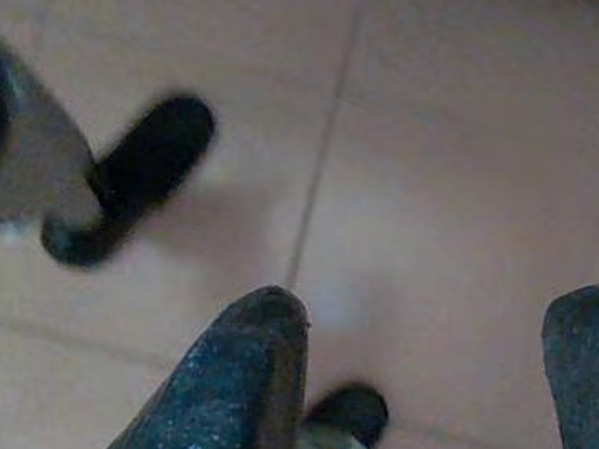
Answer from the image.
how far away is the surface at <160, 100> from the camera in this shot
roughly 662 mm
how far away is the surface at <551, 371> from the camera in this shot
roughly 94 mm
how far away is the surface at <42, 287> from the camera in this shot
roughly 667 mm
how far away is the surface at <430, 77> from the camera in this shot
roughly 641 mm
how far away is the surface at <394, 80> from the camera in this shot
roughly 643 mm
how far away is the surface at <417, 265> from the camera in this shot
roughly 630 mm
